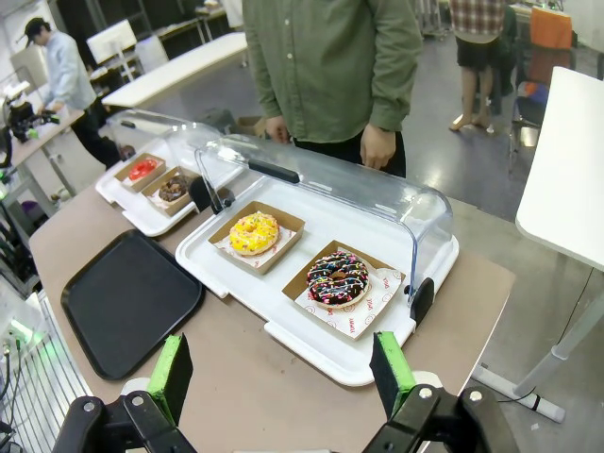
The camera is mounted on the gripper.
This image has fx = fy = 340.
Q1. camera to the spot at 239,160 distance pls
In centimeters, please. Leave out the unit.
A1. 50.6

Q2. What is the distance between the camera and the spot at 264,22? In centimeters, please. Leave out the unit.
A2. 69.2

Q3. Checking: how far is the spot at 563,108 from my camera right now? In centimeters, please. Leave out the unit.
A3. 82.0

